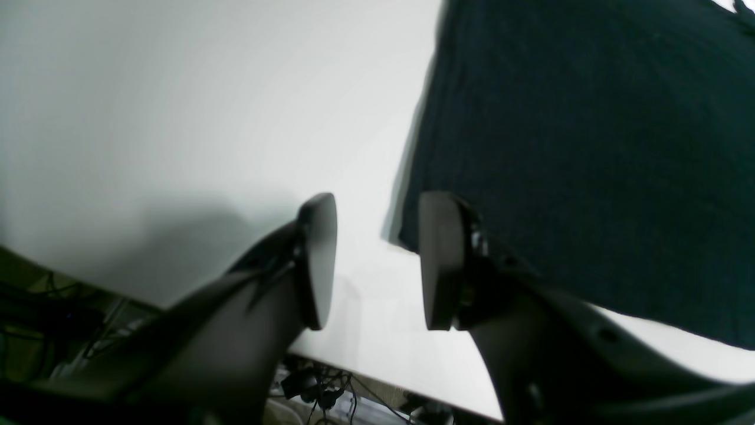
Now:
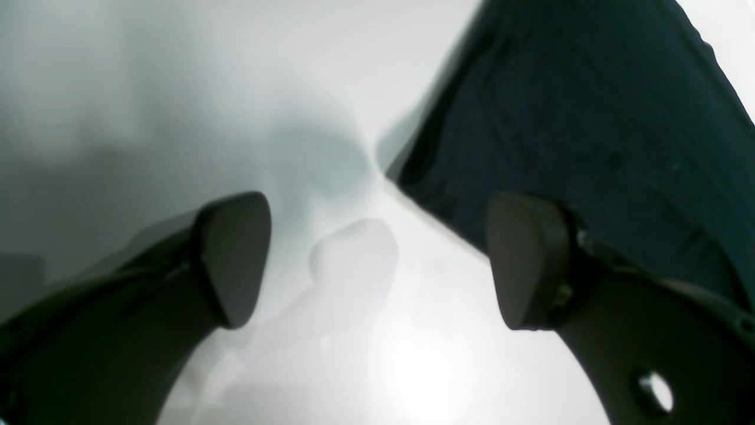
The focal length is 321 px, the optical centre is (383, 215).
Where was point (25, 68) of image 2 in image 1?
[155, 48]
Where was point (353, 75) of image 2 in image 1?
[348, 21]
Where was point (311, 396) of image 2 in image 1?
[355, 209]
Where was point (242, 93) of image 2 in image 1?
[277, 42]
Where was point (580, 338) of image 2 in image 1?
on the gripper
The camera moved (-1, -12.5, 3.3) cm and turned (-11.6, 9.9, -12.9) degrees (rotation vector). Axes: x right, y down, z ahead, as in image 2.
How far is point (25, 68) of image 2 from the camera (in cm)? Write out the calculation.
Match in image 1: (155, 48)
Lens distortion: too large to triangulate
Depth ≈ 12.1 cm
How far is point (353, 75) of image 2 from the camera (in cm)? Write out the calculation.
Match in image 1: (348, 21)
Lens distortion: small
With the camera's turn undone = (348, 21) rotated by (11.6, -9.9, 12.9) degrees = (342, -99)
Shift in y = -99 − 75 = -174 px
Pixels from centre = -99 − 215 = -314 px
Depth = (focal length × move down − pixels from centre × move ahead) / shift = (321 × (-12.5) − (-314) × 3.3) / (-174) = (-4012.5 − (-1036.2)) / (-174) = -2976.3 / (-174) = 17.1 cm
